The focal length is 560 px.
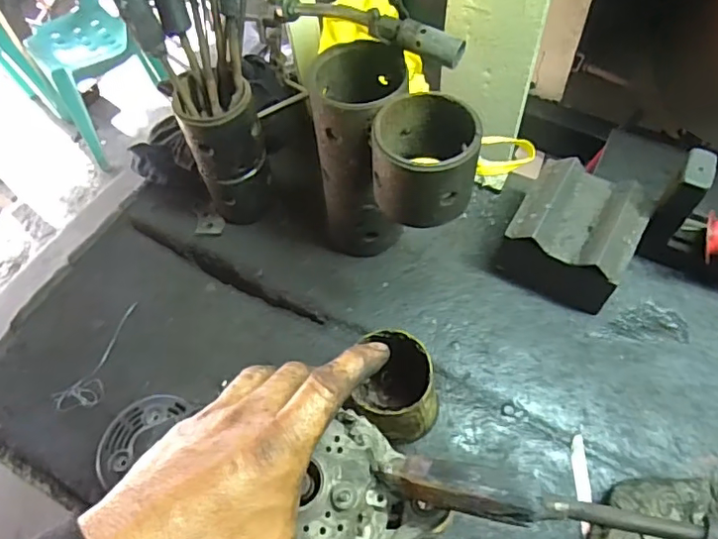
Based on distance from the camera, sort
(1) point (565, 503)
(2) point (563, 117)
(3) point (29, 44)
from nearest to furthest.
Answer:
(1) point (565, 503)
(2) point (563, 117)
(3) point (29, 44)

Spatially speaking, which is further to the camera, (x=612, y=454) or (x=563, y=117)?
(x=563, y=117)

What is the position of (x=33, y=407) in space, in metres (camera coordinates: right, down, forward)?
(-0.342, 0.145, 0.588)

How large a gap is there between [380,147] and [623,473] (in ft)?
1.231

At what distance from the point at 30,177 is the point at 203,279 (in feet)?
6.459

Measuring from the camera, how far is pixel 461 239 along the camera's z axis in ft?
2.176

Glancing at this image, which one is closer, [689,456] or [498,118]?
[689,456]

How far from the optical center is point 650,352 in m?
0.579

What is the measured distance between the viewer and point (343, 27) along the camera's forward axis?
60.1 centimetres

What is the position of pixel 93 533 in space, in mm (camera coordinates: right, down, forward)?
(-114, 113, 240)

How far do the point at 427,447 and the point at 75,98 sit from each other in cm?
196.6

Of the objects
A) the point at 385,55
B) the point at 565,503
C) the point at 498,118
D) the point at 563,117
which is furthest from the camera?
the point at 563,117

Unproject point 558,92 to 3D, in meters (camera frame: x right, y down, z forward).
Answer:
(0.383, -0.340, 1.077)

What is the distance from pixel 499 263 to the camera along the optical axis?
631 millimetres

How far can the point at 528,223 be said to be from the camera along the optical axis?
1.872 feet

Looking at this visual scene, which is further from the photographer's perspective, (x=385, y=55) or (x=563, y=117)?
(x=563, y=117)

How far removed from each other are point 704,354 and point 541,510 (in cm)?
39.7

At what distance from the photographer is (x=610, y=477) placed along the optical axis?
522 millimetres

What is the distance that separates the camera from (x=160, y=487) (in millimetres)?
258

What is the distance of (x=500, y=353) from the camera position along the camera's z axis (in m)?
0.591

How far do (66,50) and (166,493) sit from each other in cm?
229.4

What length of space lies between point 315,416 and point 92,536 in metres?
0.109

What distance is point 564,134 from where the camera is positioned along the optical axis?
3.611ft
